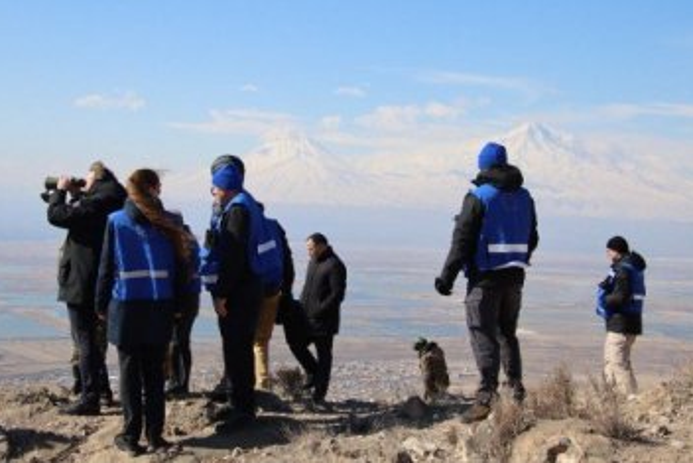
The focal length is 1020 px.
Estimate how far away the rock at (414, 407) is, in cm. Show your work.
Edge pixels: (399, 409), (429, 409)
Real size: about 25.1 cm
Size in the image = 429 - 399 = 30 px
Depth = focal length * real size / size in the image = 1020 * 25.1 / 30 = 853.4 cm
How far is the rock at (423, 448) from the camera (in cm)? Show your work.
Edge pixels: (401, 444), (437, 454)
Real size: about 25.9 cm
Size in the image = sqrt((437 - 401)^2 + (454 - 444)^2) = 37 px
Depth = focal length * real size / size in the image = 1020 * 25.9 / 37 = 714.0 cm
